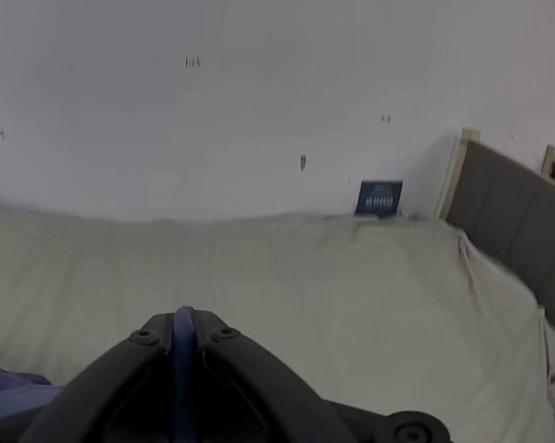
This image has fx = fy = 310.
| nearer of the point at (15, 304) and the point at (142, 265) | The point at (15, 304) |
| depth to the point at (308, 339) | 56.8 cm |
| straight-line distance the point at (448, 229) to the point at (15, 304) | 125.0 cm |
